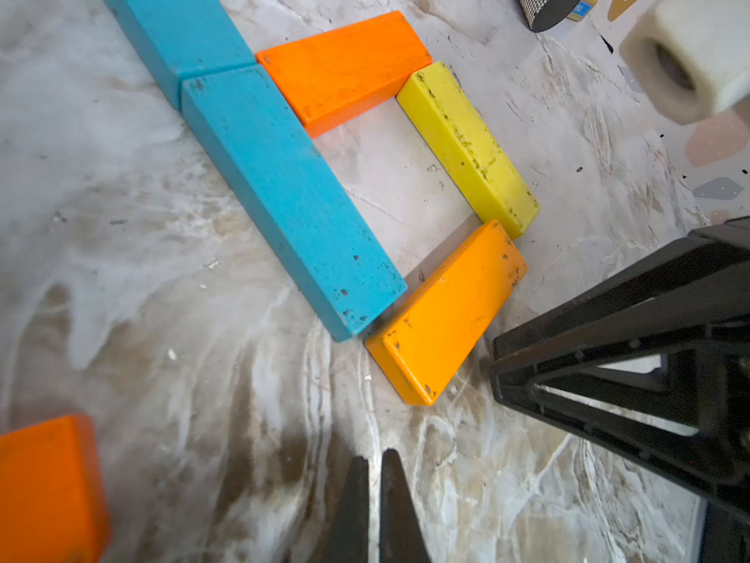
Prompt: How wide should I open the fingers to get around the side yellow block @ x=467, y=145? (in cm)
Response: roughly 3.0 centimeters

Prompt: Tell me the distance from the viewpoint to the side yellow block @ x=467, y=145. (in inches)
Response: roughly 6.0 inches

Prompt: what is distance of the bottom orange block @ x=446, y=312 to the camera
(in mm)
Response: roughly 120 millimeters

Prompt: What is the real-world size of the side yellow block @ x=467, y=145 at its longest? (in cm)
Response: roughly 8.8 centimeters

